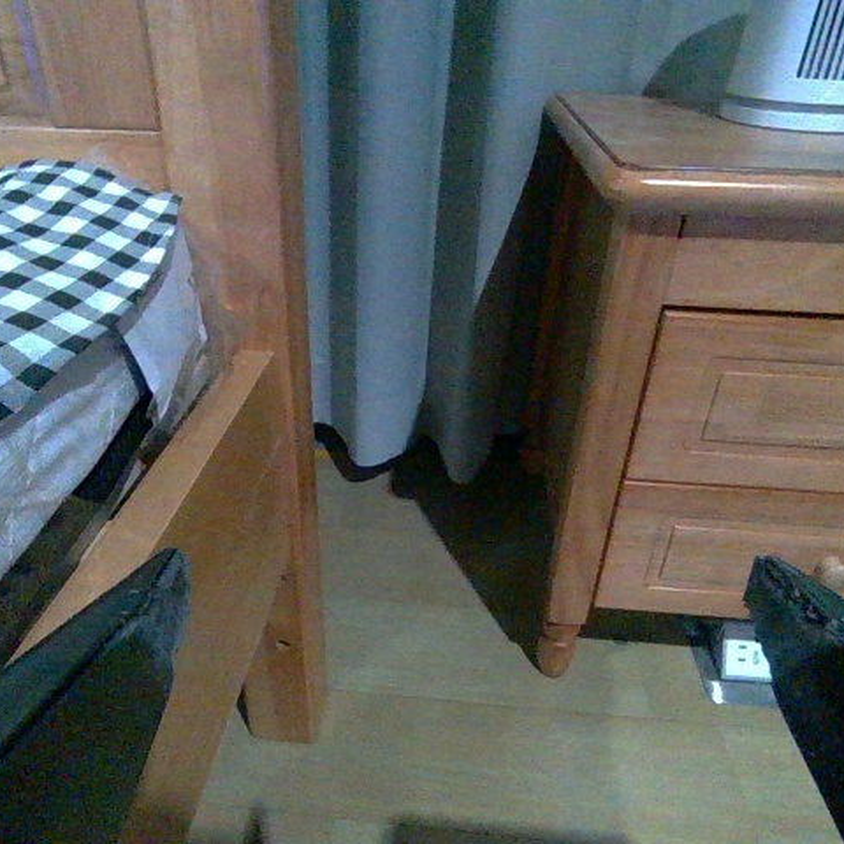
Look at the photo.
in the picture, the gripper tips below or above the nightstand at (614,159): below
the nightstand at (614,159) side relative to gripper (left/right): right
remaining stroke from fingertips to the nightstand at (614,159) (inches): 15.0
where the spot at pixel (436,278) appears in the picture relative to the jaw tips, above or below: above
